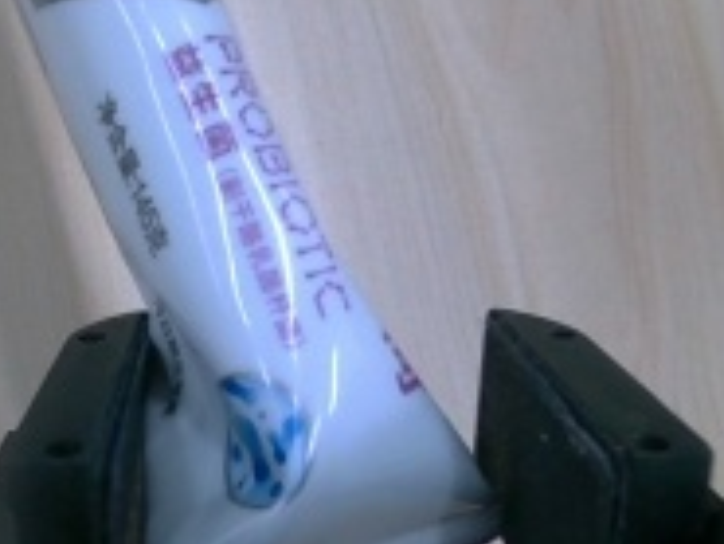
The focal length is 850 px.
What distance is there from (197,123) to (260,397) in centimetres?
2.8

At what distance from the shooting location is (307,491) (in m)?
0.083

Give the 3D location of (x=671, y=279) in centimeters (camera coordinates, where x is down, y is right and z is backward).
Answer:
(0.2, 7.3, -21.6)

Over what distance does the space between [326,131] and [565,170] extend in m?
0.058

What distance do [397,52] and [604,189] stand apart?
0.060 m

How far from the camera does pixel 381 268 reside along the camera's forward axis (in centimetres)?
20.0

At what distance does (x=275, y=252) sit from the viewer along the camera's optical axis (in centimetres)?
8.6

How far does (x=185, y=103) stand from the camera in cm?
8.6

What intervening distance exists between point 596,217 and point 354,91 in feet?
0.214

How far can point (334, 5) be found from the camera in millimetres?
208

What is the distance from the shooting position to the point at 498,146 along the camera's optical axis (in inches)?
8.32

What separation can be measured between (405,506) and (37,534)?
3.7cm

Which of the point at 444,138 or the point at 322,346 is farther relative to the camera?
the point at 444,138

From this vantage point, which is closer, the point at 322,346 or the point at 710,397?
the point at 322,346

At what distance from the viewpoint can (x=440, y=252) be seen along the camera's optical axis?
204 mm

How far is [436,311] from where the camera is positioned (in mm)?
201

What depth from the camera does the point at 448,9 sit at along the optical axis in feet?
0.703

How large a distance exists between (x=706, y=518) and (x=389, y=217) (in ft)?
0.440

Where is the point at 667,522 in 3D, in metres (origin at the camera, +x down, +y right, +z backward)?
(0.021, 0.025, -0.074)

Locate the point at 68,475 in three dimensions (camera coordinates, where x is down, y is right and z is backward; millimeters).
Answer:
(17, -24, -66)
